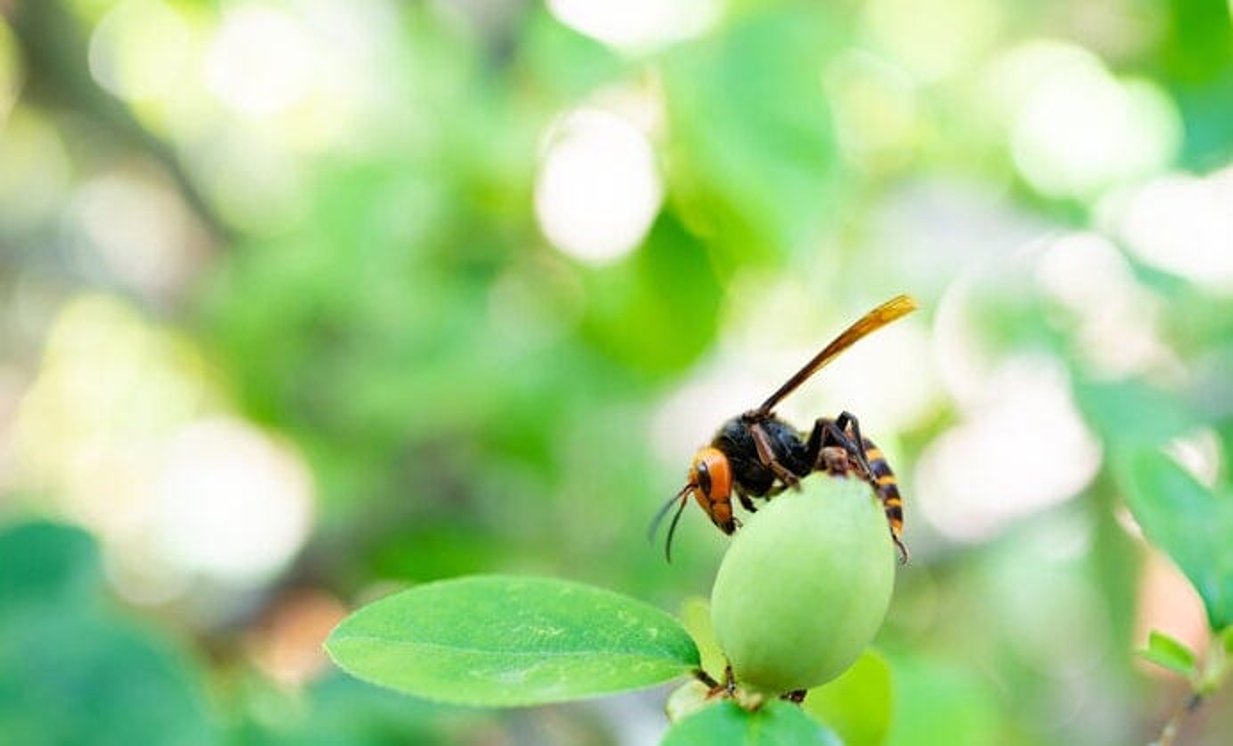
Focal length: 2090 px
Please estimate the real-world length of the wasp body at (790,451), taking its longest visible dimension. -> 6.0 centimeters.
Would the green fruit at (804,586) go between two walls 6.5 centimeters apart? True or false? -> True.
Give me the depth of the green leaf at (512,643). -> 29.5 centimeters.
